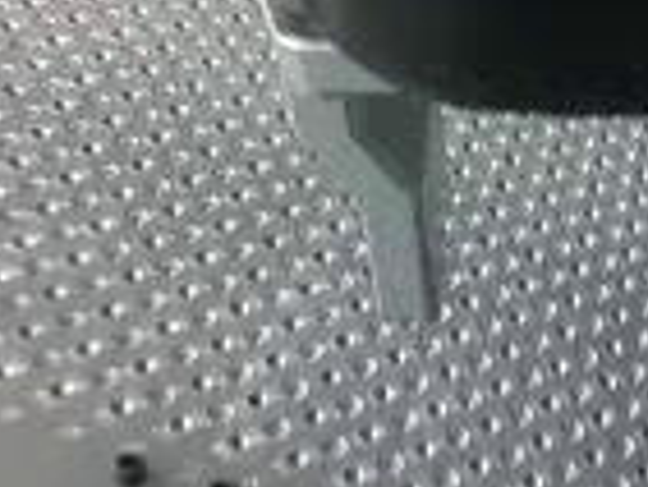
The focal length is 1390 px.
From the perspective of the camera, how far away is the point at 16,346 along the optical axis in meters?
0.498

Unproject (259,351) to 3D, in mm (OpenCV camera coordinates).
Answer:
(-22, 39, 514)

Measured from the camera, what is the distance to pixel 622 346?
0.546 meters

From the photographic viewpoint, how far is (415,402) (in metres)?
0.506

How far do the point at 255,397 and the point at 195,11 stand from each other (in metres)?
0.233

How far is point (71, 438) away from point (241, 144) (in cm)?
16.8

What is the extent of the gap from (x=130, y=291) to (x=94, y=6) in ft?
0.587

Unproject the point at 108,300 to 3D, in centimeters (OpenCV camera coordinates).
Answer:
(-7.5, 2.0, 52.1)

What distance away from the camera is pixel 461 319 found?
543mm

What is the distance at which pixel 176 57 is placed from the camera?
636mm

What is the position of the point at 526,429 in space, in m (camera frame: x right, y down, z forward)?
(0.073, 0.068, 0.505)

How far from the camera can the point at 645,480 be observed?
50.0cm

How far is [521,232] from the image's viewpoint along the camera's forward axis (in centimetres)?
58.9

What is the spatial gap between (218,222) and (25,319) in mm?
86

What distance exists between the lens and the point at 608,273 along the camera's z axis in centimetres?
57.8

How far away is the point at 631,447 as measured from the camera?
507 mm
